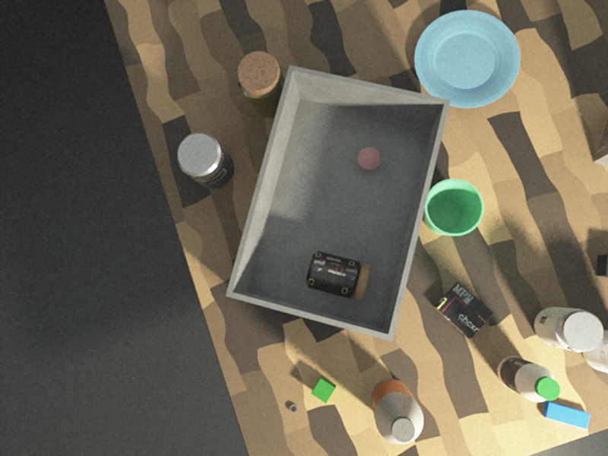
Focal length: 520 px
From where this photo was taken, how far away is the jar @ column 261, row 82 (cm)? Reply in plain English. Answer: Looks like 83.0 cm.
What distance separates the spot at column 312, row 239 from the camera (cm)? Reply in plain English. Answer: I'd say 91.0 cm.
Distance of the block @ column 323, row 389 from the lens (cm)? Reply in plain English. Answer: Roughly 85.0 cm from the viewpoint.
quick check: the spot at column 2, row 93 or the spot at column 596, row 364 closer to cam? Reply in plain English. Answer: That would be the spot at column 596, row 364.
